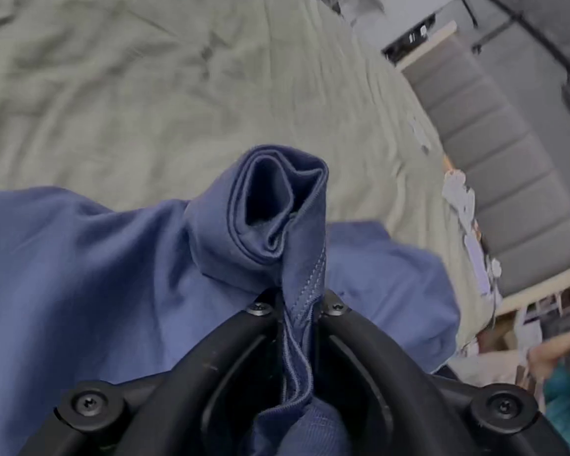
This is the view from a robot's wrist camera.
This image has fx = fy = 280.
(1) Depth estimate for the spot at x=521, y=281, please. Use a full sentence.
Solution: The spot at x=521, y=281 is at a depth of 69.2 cm.
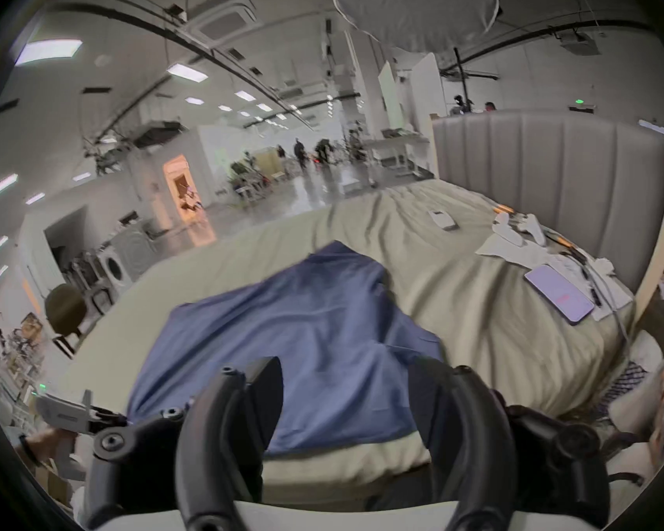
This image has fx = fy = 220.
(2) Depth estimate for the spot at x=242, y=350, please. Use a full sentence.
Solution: The spot at x=242, y=350 is at a depth of 40.2 cm.
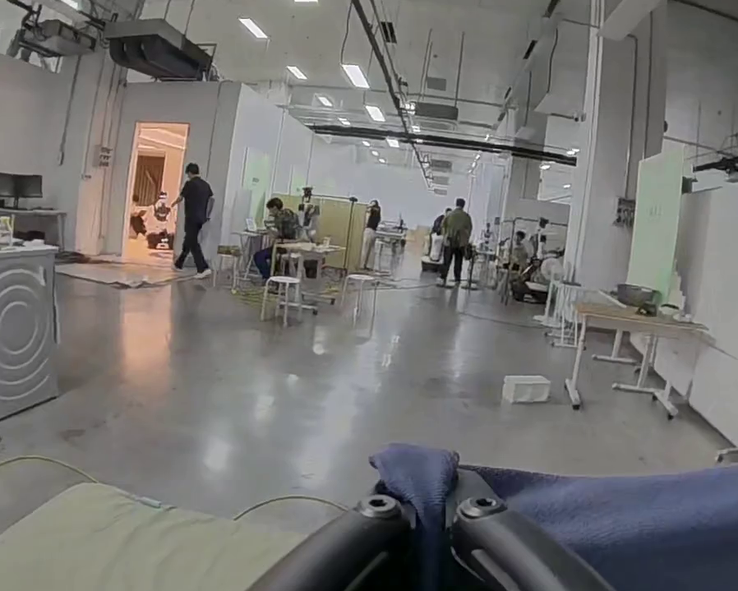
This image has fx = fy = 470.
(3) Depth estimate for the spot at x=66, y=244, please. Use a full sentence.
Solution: The spot at x=66, y=244 is at a depth of 642.9 cm.
